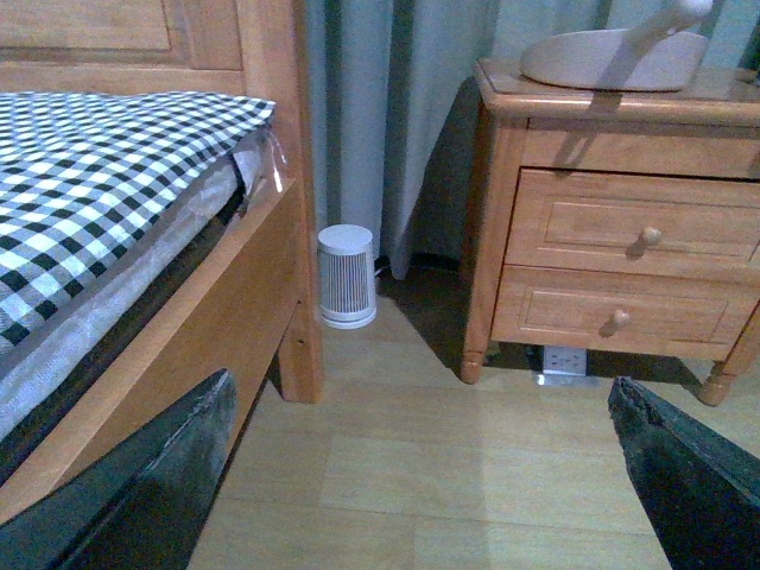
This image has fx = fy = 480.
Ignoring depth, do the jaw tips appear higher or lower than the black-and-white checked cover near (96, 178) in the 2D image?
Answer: In the 2D image, the jaw tips appear lower than the black-and-white checked cover near (96, 178).
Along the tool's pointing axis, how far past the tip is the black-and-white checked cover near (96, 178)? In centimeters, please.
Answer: Around 20.4 cm forward.
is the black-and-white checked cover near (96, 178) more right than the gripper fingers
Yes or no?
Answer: no
